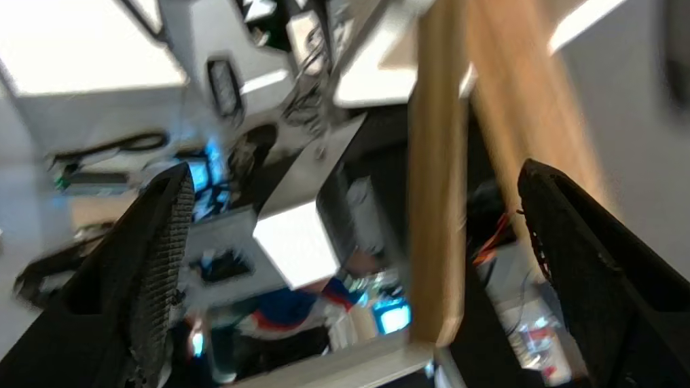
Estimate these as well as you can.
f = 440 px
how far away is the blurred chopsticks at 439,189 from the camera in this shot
It's about 111 millimeters away.
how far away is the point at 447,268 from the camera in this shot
It's about 109 millimeters away.
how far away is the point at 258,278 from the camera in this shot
It's about 425 millimeters away.
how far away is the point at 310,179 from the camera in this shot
It's about 349 millimeters away.
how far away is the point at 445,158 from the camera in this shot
It's about 111 millimeters away.
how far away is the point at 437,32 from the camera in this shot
It's about 111 millimeters away.
